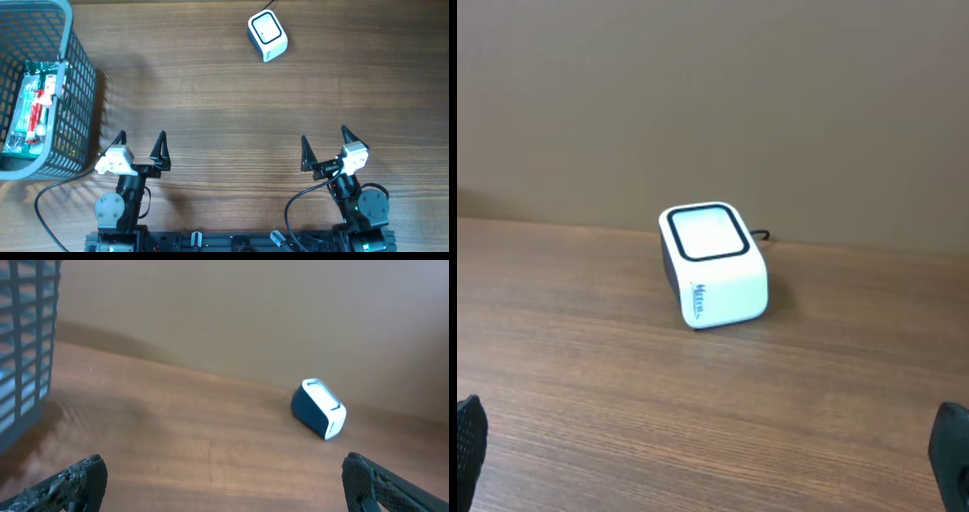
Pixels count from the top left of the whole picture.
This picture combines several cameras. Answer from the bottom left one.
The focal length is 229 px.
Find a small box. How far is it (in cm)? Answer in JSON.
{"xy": [319, 408], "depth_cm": 49.0}
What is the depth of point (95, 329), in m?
0.561
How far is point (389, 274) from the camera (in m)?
0.567
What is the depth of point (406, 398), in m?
0.770
